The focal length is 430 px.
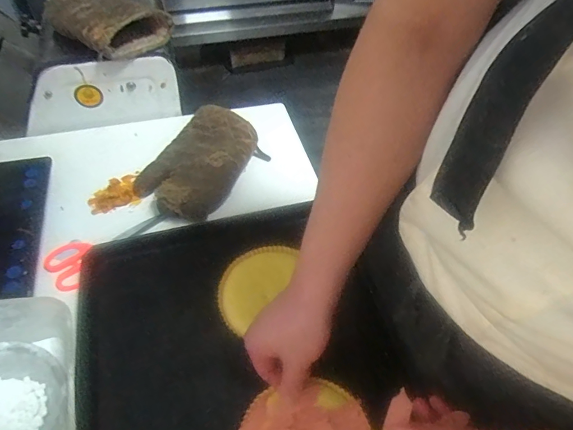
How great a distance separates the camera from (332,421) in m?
0.484

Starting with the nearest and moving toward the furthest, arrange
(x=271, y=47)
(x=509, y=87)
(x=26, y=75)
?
(x=509, y=87)
(x=26, y=75)
(x=271, y=47)

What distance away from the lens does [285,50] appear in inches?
103.35

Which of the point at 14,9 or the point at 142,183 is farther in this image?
the point at 14,9

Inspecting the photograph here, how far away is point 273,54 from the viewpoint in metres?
2.602

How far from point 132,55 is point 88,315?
0.461 metres

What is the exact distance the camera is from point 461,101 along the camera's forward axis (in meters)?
0.314

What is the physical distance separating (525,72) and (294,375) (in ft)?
1.209

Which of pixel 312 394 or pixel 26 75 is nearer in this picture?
pixel 312 394

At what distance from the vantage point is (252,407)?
0.496m

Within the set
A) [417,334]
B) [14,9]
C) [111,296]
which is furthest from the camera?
[14,9]

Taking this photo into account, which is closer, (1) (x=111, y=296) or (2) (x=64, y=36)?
(1) (x=111, y=296)

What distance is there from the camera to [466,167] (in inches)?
8.91

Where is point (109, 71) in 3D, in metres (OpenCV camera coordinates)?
(-0.318, -0.258, 0.769)

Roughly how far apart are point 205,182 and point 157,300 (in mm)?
201

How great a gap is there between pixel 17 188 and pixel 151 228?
0.208 meters

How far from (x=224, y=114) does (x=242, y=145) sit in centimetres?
7.8

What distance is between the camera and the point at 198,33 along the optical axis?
2265 millimetres

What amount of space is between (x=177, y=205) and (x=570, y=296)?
21.47 inches

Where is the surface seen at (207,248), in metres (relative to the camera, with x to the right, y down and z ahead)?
(-0.120, 0.051, 0.656)

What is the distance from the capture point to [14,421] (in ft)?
1.534

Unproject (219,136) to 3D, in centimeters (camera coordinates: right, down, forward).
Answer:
(-11.8, -13.7, 75.4)

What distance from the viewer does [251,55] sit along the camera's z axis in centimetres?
253.3
